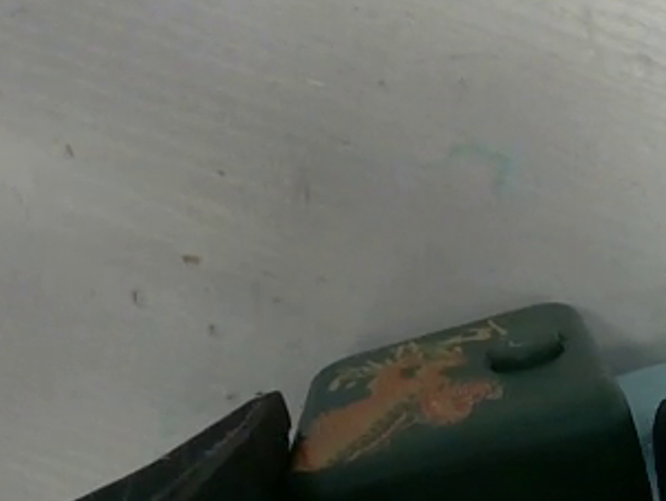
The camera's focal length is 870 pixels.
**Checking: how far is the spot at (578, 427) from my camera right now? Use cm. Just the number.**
12.5

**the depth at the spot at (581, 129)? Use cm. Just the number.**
17.0

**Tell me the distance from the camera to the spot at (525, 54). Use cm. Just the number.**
16.9

